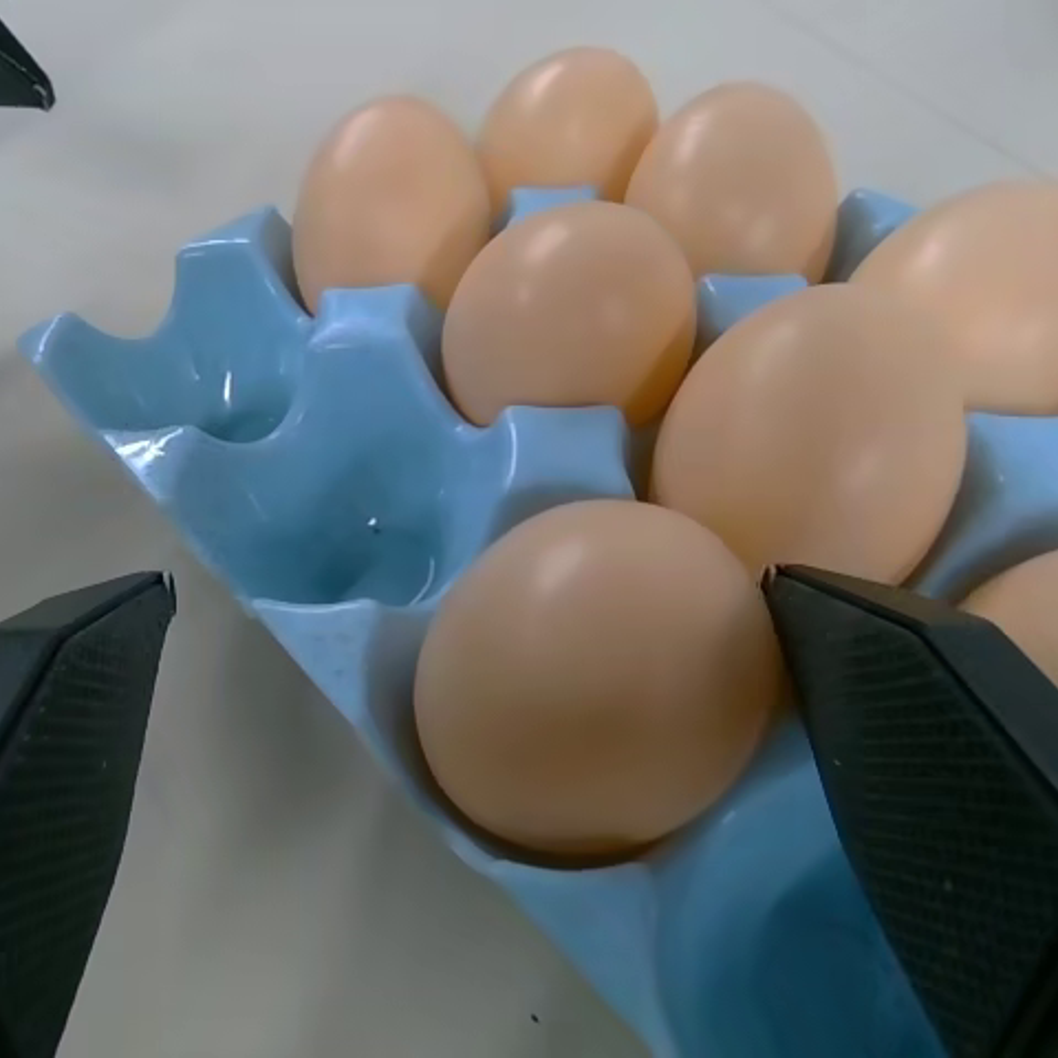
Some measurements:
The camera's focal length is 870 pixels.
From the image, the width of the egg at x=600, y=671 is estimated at 40 mm.
